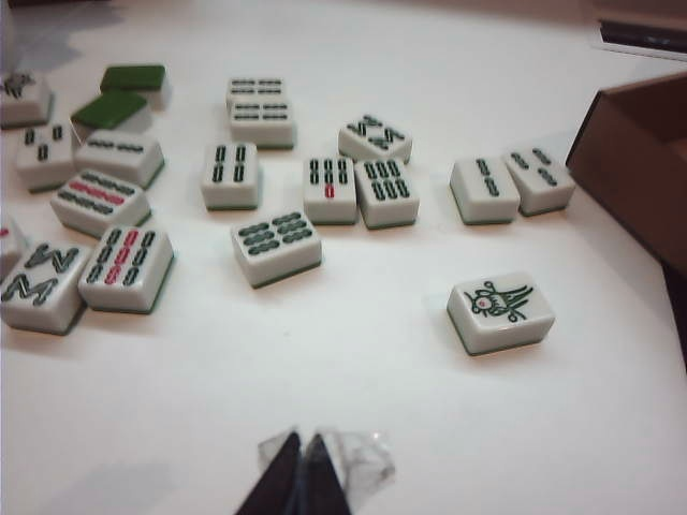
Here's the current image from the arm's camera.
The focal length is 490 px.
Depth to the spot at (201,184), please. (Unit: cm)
29.9 centimeters
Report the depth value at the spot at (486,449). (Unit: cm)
22.0 centimeters
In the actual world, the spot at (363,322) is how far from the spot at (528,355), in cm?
8.7 centimeters
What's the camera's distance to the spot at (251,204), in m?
0.311 meters
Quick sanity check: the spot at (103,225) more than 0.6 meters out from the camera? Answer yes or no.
No
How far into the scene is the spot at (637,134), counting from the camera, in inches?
11.4 inches
